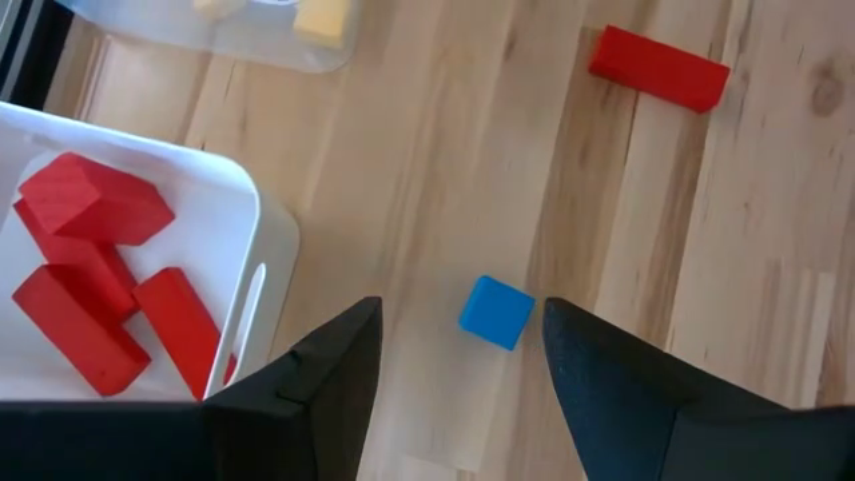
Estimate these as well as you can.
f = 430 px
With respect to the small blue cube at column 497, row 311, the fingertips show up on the left side of the frame.
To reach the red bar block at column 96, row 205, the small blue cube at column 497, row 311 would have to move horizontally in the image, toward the left.
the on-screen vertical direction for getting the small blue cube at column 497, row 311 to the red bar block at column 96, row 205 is up
